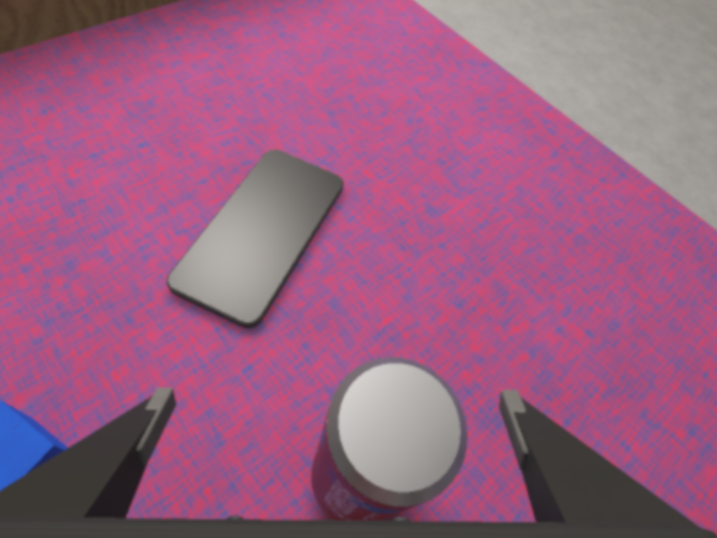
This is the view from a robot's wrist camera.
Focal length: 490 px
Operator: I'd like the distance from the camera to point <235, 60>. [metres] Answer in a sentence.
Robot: The estimated depth of point <235, 60> from the camera is 0.467 metres.
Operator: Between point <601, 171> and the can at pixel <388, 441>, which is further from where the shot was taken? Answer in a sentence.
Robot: Between point <601, 171> and the can at pixel <388, 441>, the one that lies farther from the camera is point <601, 171>.
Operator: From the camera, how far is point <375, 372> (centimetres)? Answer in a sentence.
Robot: In camera coordinates, point <375, 372> has a depth of 18.8 centimetres.
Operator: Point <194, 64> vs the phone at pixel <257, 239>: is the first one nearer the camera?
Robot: No
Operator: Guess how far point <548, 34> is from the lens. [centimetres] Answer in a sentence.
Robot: The camera sees point <548, 34> at a depth of 175.0 centimetres.
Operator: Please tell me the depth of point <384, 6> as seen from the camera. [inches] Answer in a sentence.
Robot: The distance between the lens and point <384, 6> is 21.5 inches.
